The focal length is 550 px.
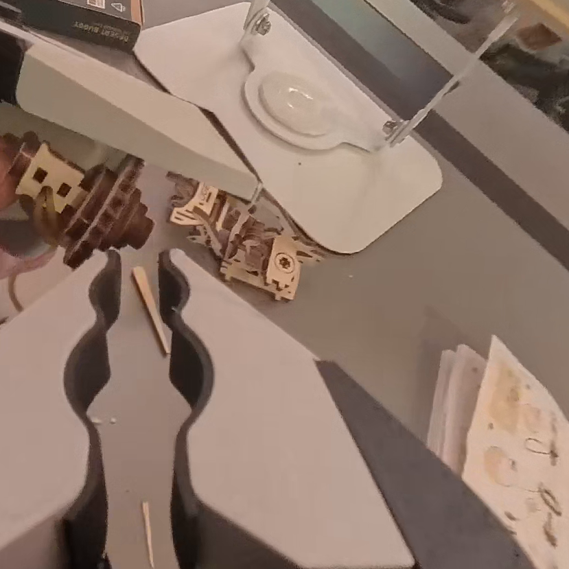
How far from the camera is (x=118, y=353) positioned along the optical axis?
26.5 centimetres

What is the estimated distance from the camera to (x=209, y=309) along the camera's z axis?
0.353ft

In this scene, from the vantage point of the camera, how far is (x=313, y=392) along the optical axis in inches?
3.61

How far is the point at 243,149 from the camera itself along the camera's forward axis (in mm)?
386

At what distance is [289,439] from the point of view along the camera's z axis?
8.2 centimetres

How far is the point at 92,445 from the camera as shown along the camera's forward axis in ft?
0.241

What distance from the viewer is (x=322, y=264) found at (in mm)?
371

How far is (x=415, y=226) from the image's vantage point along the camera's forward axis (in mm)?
439
